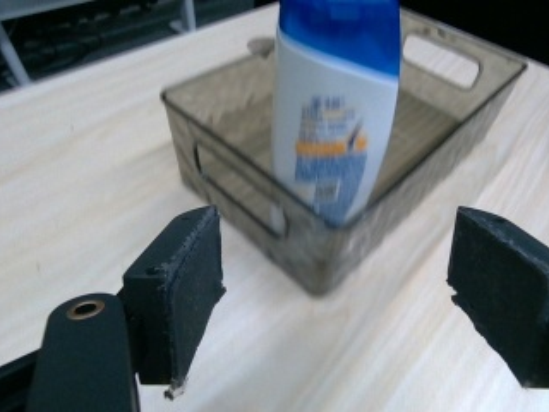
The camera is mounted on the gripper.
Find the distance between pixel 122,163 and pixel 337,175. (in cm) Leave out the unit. 19.6
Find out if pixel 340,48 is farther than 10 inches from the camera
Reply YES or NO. NO
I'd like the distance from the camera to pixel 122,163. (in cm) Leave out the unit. 30.7
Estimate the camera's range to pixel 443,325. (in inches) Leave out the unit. 8.9
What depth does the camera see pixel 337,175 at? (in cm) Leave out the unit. 18.7
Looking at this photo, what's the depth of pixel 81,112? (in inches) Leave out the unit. 13.7
